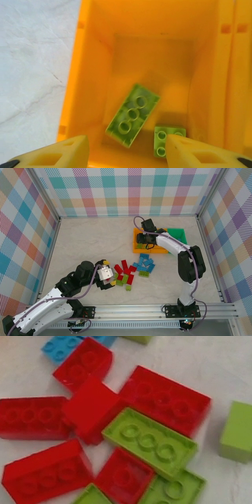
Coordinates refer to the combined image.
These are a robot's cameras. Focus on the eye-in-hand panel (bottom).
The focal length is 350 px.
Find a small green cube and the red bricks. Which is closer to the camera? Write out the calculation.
Small green cube: at (244, 429), depth: about 22.2 cm
Red bricks: at (164, 398), depth: about 26.4 cm
Compare the depths: 22.2 < 26.4
Closer to the camera: small green cube
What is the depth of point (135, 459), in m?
0.246
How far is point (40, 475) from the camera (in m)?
0.260
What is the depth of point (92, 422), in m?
0.261
